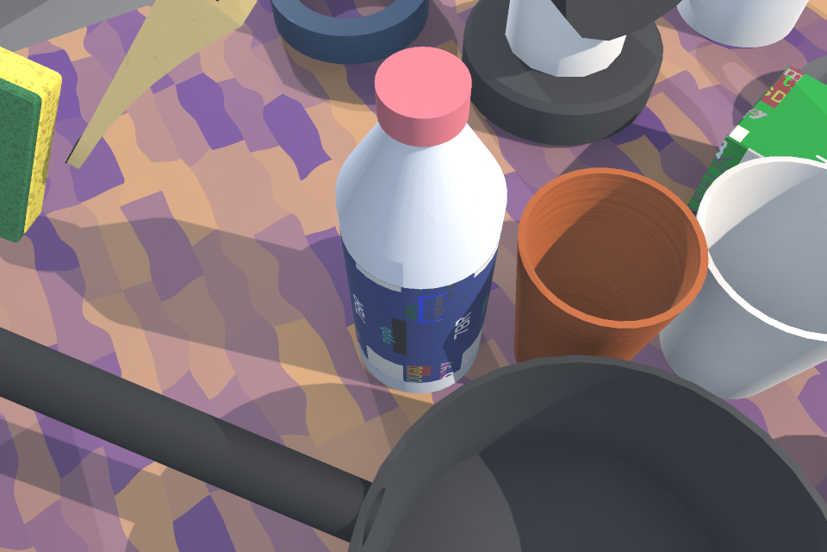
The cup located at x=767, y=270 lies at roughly 372 millimeters from the camera.
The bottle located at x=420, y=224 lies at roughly 251 millimeters from the camera.
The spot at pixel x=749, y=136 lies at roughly 362 millimeters from the camera.
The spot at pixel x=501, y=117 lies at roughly 444 millimeters from the camera.
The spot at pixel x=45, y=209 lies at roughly 427 millimeters from the camera.
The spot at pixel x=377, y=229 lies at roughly 257 millimeters from the camera.
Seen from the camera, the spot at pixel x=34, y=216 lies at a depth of 365 millimeters.
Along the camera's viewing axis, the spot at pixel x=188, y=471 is 254 millimeters out.
